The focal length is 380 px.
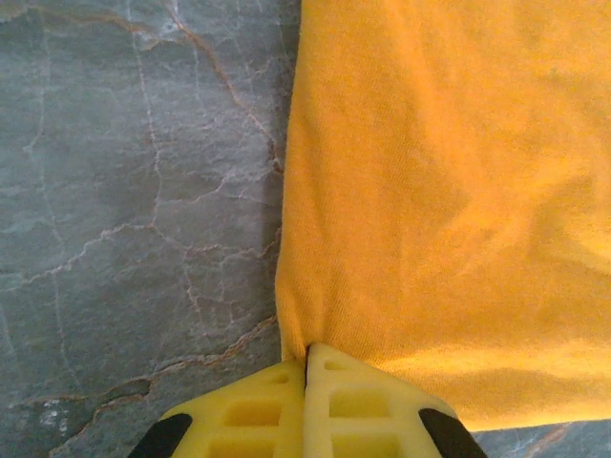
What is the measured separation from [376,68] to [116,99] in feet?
0.192

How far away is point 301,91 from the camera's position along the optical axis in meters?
0.087

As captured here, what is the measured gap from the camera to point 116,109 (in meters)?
0.078

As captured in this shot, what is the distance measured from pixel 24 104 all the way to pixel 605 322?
0.547 ft

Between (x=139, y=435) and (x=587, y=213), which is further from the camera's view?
(x=587, y=213)

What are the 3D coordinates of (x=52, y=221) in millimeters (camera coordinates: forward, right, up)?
(77, -51, 2)

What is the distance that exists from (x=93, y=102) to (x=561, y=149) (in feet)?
0.406

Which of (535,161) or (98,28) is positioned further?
(535,161)

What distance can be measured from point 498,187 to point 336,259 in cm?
5.2

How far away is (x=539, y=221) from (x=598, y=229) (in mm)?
21

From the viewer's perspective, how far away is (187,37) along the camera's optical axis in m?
0.080

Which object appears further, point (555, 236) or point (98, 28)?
point (555, 236)

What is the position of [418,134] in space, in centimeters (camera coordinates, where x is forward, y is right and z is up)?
(9.3, 2.9, 2.4)

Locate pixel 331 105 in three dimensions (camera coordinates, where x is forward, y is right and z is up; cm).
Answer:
(8.8, 0.7, 2.9)

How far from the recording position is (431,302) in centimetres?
10.0

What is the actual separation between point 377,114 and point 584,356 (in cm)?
10.2

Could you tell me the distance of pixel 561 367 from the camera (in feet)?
0.381

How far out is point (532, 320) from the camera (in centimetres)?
11.1

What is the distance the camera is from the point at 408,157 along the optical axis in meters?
0.093

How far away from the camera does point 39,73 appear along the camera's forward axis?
0.073 meters

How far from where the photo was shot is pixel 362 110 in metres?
0.089
